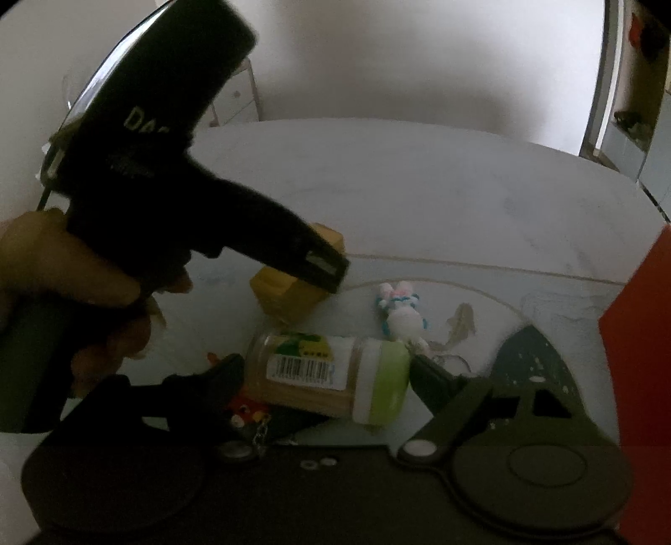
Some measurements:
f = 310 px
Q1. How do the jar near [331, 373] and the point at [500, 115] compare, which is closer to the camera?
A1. That's the jar near [331, 373].

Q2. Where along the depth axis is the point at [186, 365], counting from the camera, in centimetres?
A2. Somewhere near 19.9 cm.

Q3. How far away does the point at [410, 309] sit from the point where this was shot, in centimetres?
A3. I'd say 19.6 cm.

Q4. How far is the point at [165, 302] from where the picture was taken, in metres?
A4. About 0.238 m.

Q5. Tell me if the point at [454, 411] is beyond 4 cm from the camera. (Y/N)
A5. Y

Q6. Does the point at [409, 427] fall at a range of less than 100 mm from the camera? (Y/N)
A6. N

